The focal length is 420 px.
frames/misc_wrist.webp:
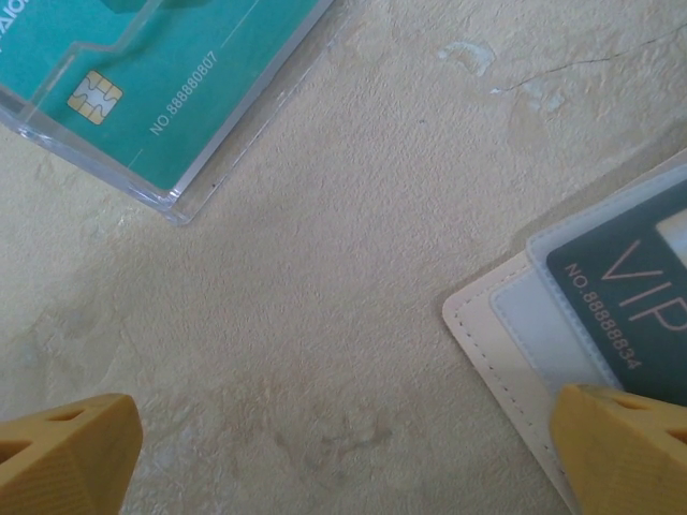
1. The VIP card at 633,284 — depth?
92 mm
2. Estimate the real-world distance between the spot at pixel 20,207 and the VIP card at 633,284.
188 mm
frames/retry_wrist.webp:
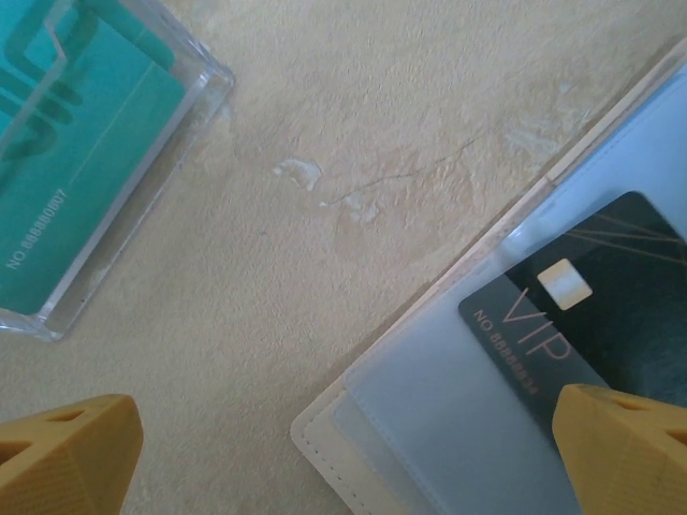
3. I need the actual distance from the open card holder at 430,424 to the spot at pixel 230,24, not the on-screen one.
143 mm
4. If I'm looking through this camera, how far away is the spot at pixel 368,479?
115 mm
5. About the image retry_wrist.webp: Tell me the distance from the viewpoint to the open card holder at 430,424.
111 mm
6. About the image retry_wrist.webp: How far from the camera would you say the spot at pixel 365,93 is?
133 mm
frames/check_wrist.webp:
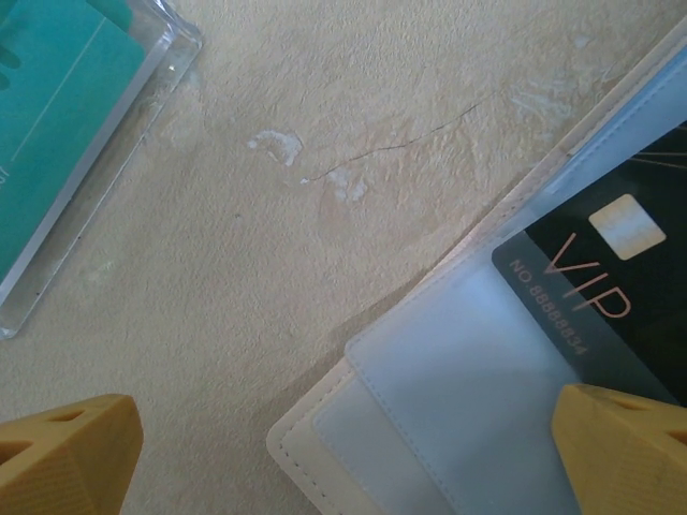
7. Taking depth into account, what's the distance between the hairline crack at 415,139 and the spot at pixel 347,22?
40 mm
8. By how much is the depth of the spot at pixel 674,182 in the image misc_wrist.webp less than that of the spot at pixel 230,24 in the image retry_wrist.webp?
48 mm
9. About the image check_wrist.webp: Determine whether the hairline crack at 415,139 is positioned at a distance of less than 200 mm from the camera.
yep
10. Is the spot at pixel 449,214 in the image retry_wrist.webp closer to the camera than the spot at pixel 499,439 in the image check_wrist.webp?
nope
